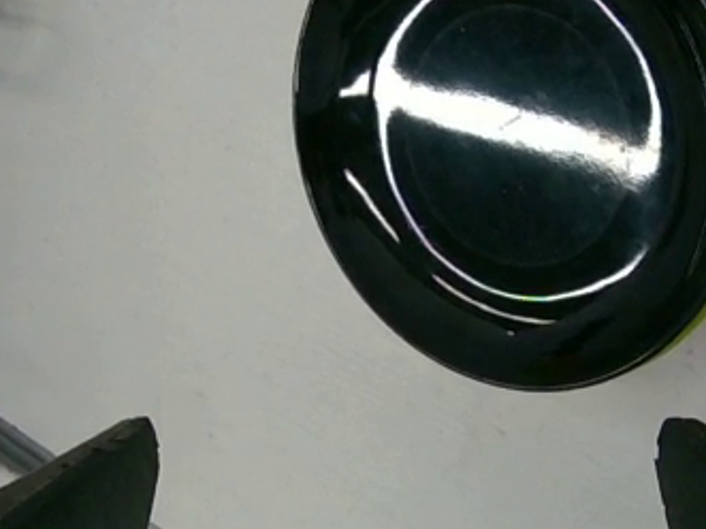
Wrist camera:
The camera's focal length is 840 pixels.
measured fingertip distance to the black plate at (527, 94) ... 4.9 in
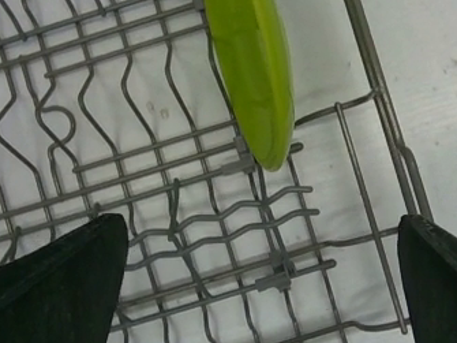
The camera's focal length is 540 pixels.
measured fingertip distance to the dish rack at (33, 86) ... 11.2 in
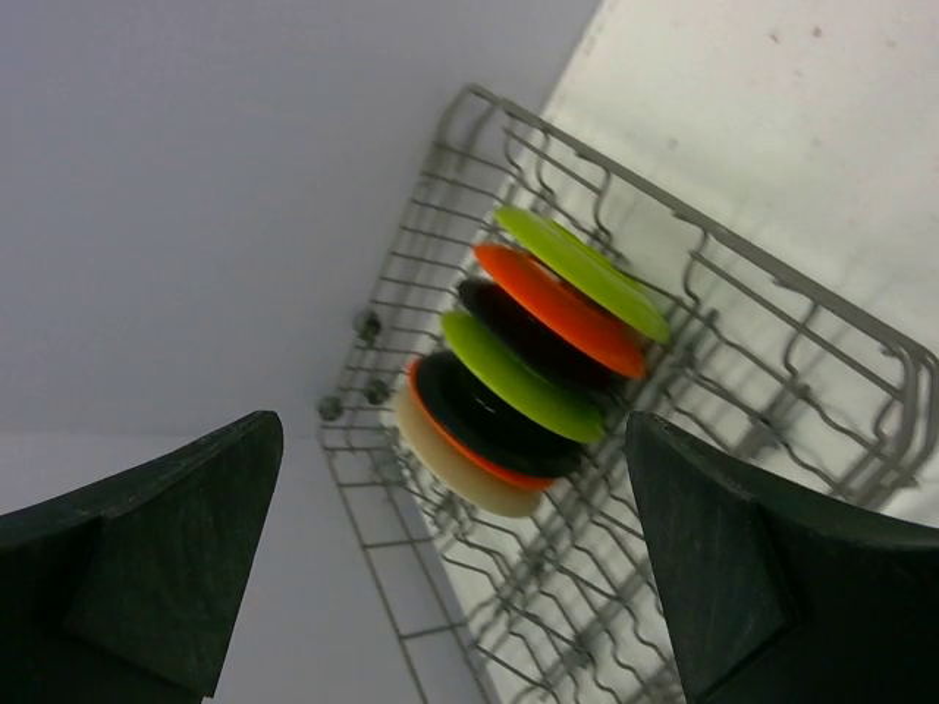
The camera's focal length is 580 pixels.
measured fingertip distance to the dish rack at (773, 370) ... 11.0 in
